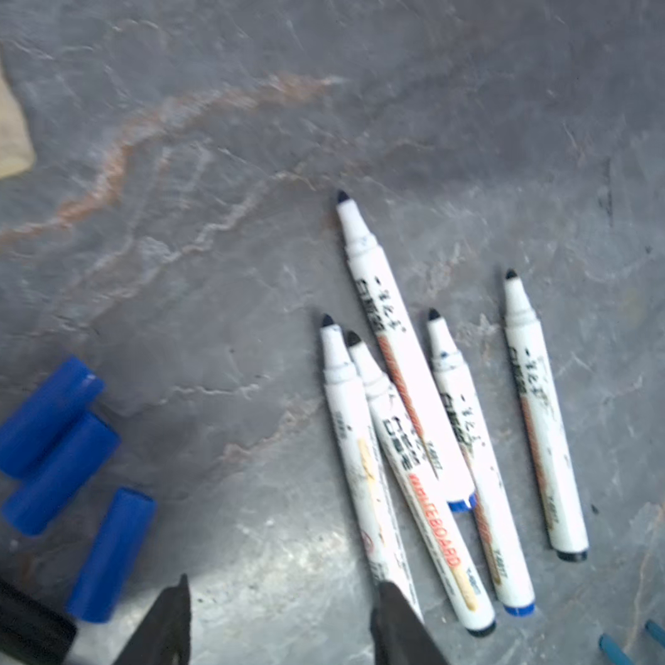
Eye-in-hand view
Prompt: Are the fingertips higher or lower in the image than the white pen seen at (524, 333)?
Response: Lower

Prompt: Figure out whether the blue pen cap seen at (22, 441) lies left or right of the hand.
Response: left

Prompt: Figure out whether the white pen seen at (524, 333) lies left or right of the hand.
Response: right

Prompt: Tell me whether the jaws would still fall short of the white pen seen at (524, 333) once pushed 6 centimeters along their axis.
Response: Yes

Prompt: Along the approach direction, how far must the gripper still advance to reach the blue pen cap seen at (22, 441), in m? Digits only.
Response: 0.036

